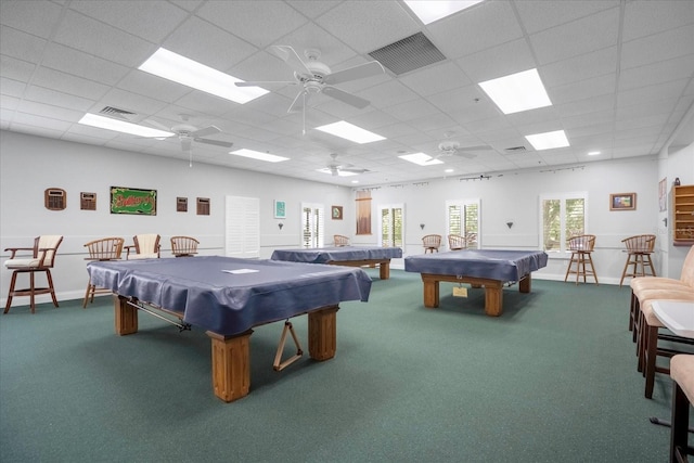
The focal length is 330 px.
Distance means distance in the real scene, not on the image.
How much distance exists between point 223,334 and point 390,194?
33.5 ft

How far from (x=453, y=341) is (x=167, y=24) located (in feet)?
13.6

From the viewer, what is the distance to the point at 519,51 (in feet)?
10.4

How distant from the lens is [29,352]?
338 cm

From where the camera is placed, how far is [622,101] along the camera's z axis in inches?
174

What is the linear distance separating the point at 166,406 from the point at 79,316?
380 centimetres

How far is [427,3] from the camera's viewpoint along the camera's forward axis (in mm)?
2547

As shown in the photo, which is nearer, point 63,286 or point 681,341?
point 681,341

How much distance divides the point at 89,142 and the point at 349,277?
648 centimetres

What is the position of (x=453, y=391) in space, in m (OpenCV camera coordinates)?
(0.82, 1.23, 2.52)

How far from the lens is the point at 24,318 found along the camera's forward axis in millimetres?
4855

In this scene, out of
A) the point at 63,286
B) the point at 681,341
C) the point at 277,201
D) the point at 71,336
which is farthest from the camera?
the point at 277,201

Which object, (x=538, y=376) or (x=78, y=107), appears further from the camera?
(x=78, y=107)

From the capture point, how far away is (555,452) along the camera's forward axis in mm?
1812

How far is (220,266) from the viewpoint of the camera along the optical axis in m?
3.79

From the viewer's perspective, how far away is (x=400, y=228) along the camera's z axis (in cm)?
1157

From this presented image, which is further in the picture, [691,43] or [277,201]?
[277,201]

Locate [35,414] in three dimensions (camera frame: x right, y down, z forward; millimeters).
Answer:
(-2104, 1237, 2217)

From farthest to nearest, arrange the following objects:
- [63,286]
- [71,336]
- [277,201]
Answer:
[277,201]
[63,286]
[71,336]

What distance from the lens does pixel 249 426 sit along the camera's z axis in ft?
6.82

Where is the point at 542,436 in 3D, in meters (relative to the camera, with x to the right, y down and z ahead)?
(1.17, 1.22, 1.96)

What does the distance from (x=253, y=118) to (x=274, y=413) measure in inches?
168

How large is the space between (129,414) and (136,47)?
3.16 m
